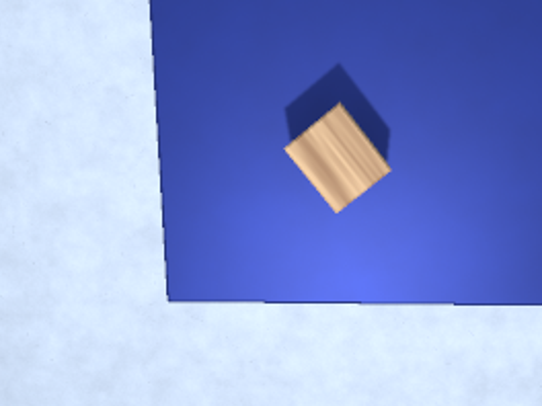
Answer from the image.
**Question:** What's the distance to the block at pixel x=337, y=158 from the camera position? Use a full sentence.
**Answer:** From the lens, the block at pixel x=337, y=158 is about 1.1ft away.

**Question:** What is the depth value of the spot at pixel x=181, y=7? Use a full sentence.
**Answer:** The spot at pixel x=181, y=7 appears at a camera distance of 1.3ft.

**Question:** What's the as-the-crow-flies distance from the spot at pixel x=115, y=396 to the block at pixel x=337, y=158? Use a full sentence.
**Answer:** The Euclidean distance from the spot at pixel x=115, y=396 to the block at pixel x=337, y=158 measures 3.8ft.

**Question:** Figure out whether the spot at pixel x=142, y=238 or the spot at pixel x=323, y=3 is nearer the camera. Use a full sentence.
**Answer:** In the comparison between the spot at pixel x=323, y=3 and the spot at pixel x=142, y=238, the closer to the camera is the spot at pixel x=323, y=3.

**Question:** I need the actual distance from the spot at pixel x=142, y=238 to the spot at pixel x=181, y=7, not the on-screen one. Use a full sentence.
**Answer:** The actual distance between the spot at pixel x=142, y=238 and the spot at pixel x=181, y=7 is close to 3.1ft.

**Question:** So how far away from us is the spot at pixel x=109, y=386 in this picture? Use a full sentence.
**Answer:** The camera sees the spot at pixel x=109, y=386 at a depth of 4.5ft.

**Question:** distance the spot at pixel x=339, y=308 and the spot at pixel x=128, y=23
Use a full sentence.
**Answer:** The estimated distance from the spot at pixel x=128, y=23 to the spot at pixel x=339, y=308 is 2.1ft.

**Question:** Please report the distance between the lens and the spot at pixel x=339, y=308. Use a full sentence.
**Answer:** The picture puts the spot at pixel x=339, y=308 at a depth of 4.2ft.

